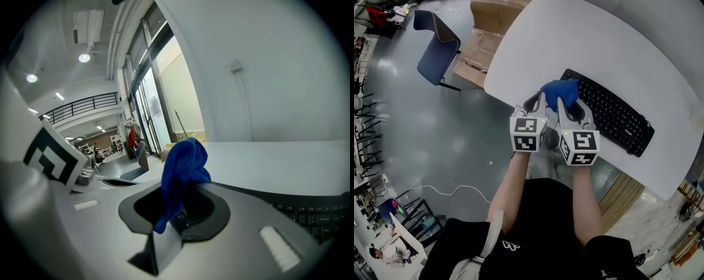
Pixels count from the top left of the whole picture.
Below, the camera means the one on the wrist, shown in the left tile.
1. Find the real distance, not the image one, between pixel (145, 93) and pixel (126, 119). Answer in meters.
1.935 m
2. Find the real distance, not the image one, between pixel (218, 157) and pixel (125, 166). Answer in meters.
3.044 m
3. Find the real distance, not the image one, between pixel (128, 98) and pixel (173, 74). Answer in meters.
2.952 m
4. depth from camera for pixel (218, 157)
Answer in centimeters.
34.9 cm
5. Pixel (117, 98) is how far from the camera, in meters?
3.699 m
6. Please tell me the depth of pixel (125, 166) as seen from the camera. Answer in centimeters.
252.2 cm
